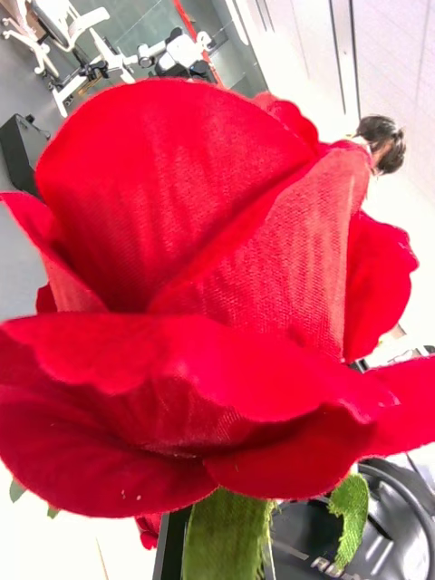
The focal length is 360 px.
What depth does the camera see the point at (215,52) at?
5648 mm
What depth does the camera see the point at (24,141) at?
2303 mm
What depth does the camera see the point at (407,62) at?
3393 mm
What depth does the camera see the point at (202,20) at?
5269 mm
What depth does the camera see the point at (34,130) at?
2523 mm
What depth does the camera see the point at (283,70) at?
5724 mm
